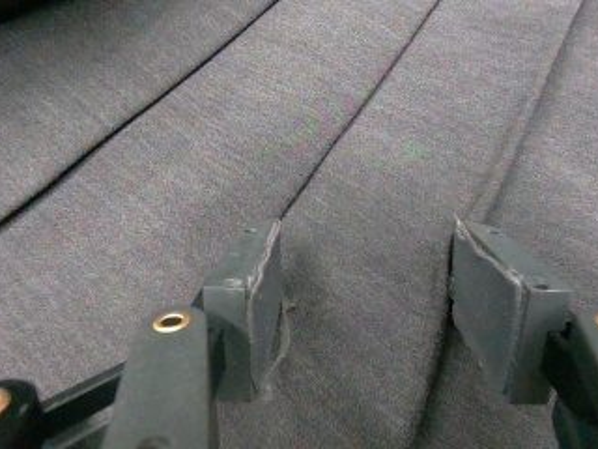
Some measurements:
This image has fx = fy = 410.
Input: Where along the depth axis is the surface at (458, 253), counting from the camera?
Output: 8.6 cm
Input: If I'm looking through this camera, how far away is the surface at (245, 255)?
Output: 7.9 cm
Input: Does the surface at (488, 405) lie beyond 5 cm of the camera? (Y/N)
Output: Y
Input: I'm trying to tell which is farther from the camera, the surface at (10, 397) or the surface at (316, 255).
Output: the surface at (316, 255)
Input: Tell me how far into the scene the surface at (268, 189) sits, measured from the camera.
Output: 11.2 cm
Input: Tell me the distance between the surface at (268, 189) and the surface at (316, 255).
Output: 2.4 cm
Input: What depth would a depth sensor at the camera report for the surface at (417, 246)?
Output: 9.7 cm
